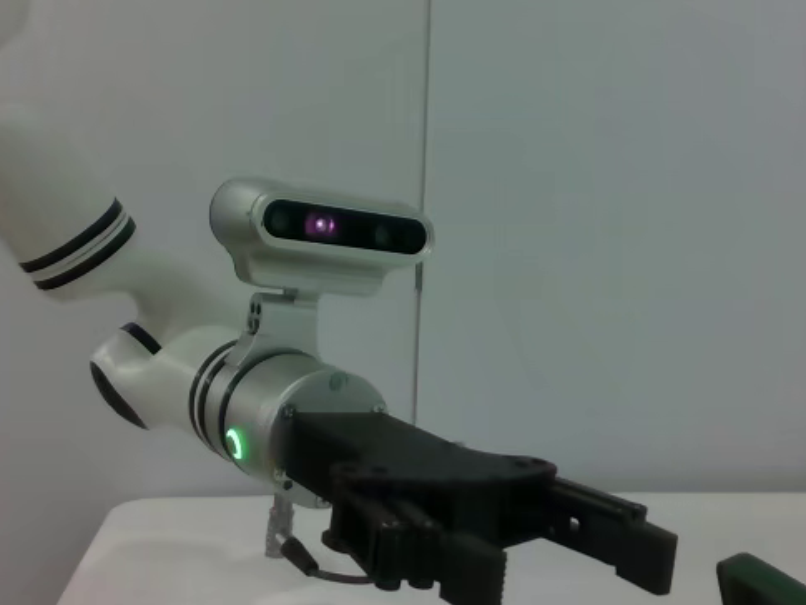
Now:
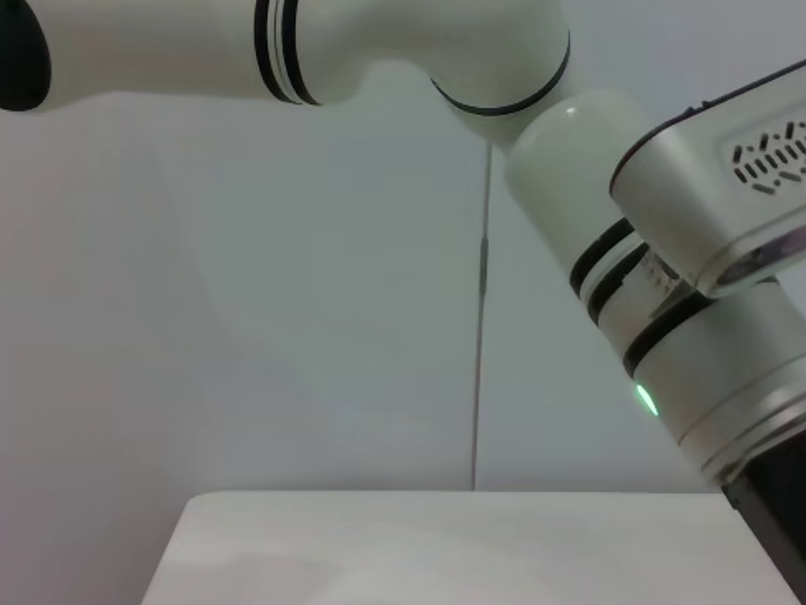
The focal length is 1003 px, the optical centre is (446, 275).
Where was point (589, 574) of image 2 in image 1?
[522, 584]
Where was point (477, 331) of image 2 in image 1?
[414, 330]
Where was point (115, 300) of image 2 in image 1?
[29, 302]
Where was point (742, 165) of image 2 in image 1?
moved
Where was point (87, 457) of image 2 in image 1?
[3, 467]
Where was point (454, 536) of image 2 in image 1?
hidden
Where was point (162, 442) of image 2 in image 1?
[83, 450]
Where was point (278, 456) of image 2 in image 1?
[207, 462]
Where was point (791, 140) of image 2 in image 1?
moved
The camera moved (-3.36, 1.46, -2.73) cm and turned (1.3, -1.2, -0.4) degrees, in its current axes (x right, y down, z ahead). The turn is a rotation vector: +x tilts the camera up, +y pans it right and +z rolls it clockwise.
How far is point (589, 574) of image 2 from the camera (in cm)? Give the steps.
In image 1: (522, 584)
Lens distortion: small
Corrected for the turn = (522, 584) rotated by (-1.3, 1.2, 0.4) degrees = (542, 610)
Parallax in x = 542 - 589 = -47 px
Pixels from centre = 542 - 446 = 96 px
Depth = (focal length * move right - pixels from centre * move ahead) / parallax = (1003 * (-3.36) - 96 * (-2.73)) / (-47) = (-3370.08 - (-262.08)) / (-47) = -3108 / (-47) = 66.1 cm
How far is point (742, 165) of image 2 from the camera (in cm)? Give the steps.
In image 1: it moved, so can't triangulate
Depth by eye ~ 28.9 cm
